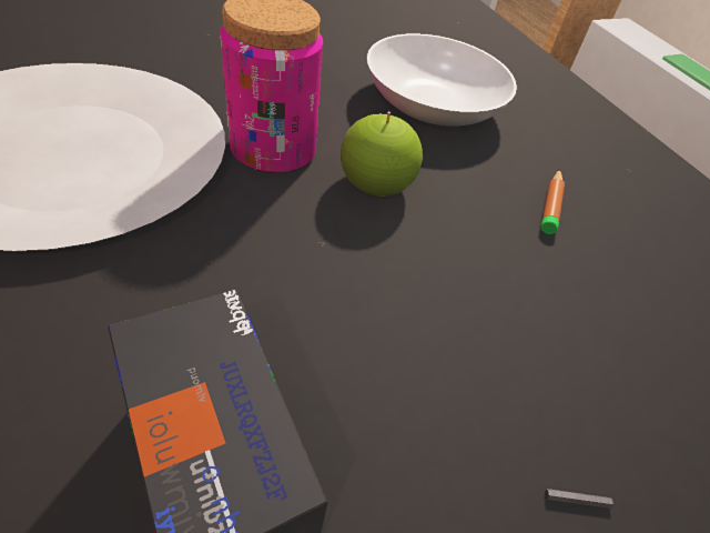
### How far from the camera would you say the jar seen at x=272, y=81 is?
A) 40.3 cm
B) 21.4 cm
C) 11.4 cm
A)

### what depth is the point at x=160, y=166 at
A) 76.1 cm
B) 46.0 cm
B)

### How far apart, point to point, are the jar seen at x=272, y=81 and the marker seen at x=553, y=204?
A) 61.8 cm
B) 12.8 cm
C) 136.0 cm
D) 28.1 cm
D)

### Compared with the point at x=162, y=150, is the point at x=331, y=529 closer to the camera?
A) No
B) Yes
B)

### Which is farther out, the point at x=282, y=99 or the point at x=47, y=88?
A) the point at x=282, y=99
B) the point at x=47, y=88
B)

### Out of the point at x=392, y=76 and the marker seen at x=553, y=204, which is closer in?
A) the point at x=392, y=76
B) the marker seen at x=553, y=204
B)

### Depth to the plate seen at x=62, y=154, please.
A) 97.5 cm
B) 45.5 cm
B)

